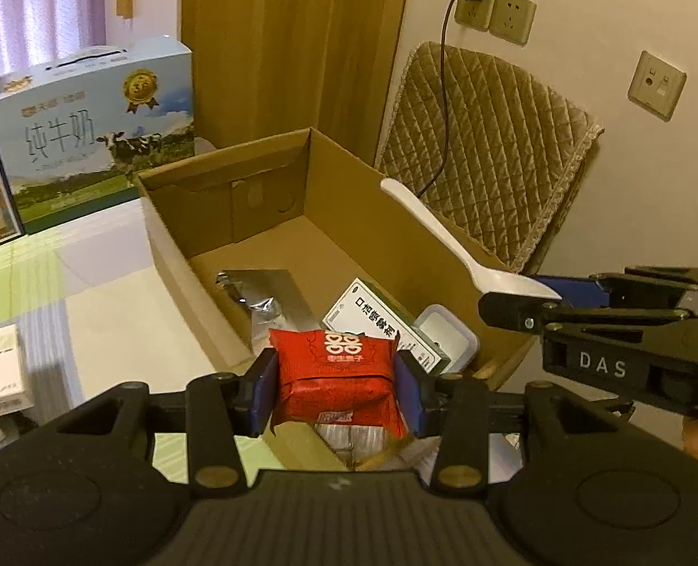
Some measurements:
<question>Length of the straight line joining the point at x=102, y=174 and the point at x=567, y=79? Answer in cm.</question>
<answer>75.2 cm</answer>
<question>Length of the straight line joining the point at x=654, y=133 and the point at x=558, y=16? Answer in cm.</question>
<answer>25.6 cm</answer>
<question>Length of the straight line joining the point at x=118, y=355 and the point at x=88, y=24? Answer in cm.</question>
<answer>121.8 cm</answer>
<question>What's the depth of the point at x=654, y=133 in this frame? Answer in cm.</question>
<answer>50.2 cm</answer>
